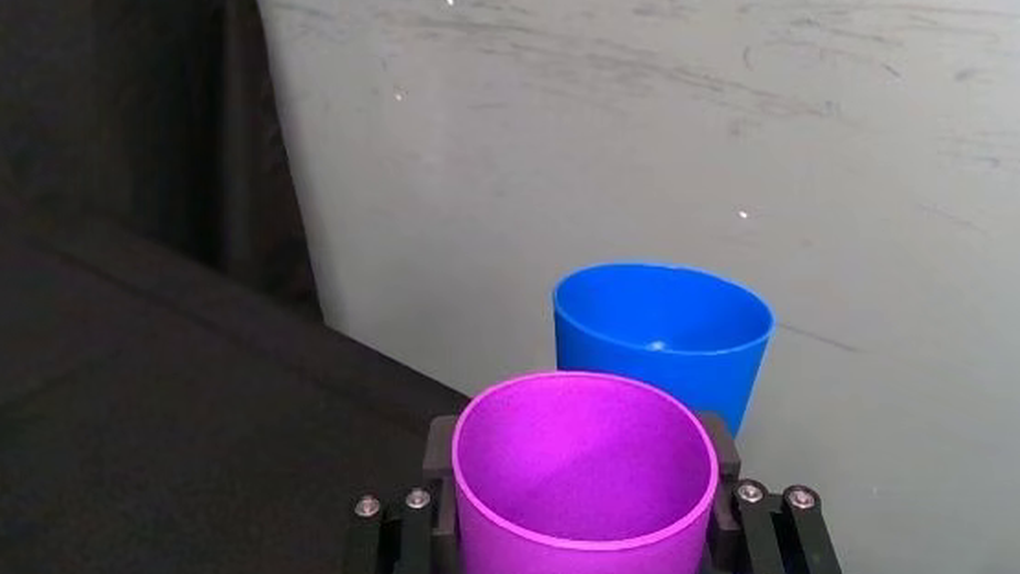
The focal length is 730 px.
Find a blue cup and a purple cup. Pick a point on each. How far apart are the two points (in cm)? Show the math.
Blue cup: pixel (675, 328), depth ≈ 24.6 cm
Purple cup: pixel (585, 470), depth ≈ 16.6 cm
Difference across the image ≈ 4.2 cm
Depth difference = 24.6 − 16.6 = 8.0 cm
Total distance = √(difference across the image² + depth difference²) = √(4.2² + 8.0²) = 9.0 cm
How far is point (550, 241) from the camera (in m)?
0.734
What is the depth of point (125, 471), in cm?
38.7
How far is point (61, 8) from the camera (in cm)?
70.0
